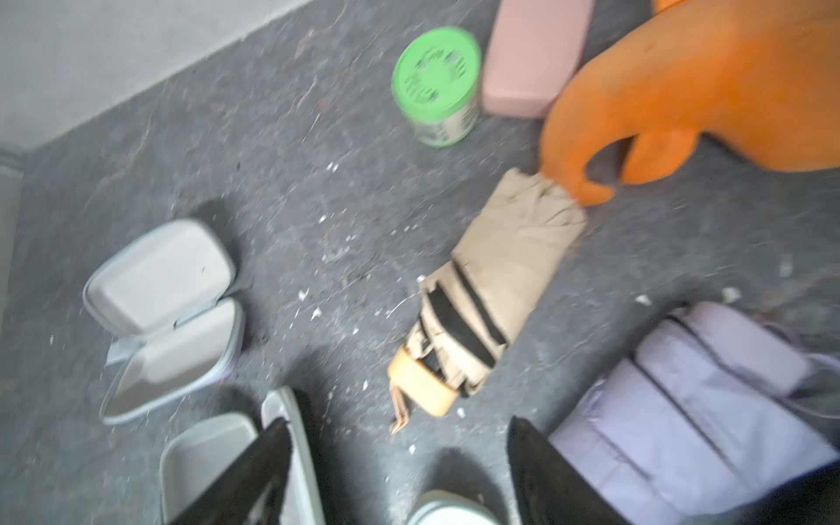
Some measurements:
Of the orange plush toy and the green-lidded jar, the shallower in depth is the orange plush toy.
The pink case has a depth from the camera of 221 millimeters.
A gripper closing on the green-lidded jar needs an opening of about 68 millimeters.
